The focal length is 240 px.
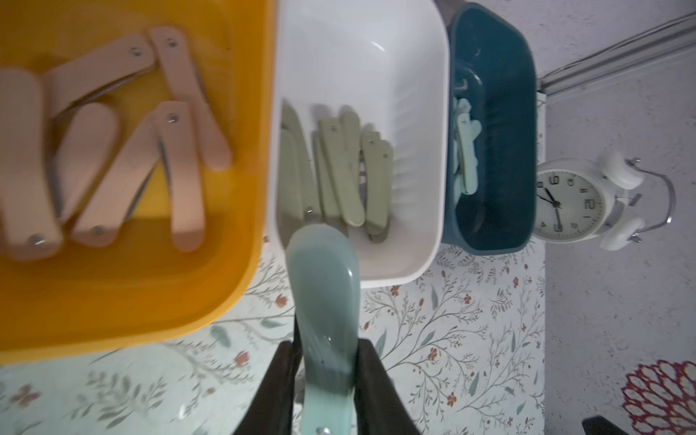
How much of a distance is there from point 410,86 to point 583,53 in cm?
33.6

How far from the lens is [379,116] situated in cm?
25.0

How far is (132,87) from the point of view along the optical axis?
0.547 feet

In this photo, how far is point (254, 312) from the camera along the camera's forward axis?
0.205m

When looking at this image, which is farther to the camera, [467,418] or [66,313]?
[467,418]

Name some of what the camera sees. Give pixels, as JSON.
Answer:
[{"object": "mint knife", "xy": [323, 287]}]

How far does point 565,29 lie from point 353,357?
498 mm

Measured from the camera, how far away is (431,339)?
11.93 inches

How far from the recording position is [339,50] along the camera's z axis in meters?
0.229

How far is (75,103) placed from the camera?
0.497ft

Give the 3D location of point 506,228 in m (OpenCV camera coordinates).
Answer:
(0.242, 0.016, 0.334)

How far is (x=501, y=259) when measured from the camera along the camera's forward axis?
0.376 m

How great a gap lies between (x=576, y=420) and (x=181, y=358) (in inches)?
28.23

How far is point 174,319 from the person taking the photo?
139mm

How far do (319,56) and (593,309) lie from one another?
636mm

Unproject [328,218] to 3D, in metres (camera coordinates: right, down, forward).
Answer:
(-0.003, 0.002, 0.224)

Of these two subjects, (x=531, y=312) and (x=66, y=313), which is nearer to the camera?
(x=66, y=313)

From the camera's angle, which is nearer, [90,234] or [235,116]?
[90,234]
